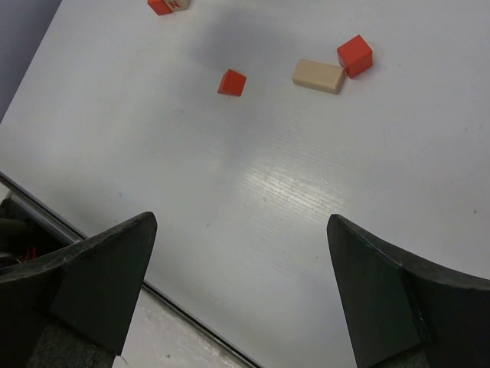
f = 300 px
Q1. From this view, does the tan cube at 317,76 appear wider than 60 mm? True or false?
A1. False

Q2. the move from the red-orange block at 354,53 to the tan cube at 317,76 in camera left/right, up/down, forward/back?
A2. Left 36 mm / down 16 mm / forward 29 mm

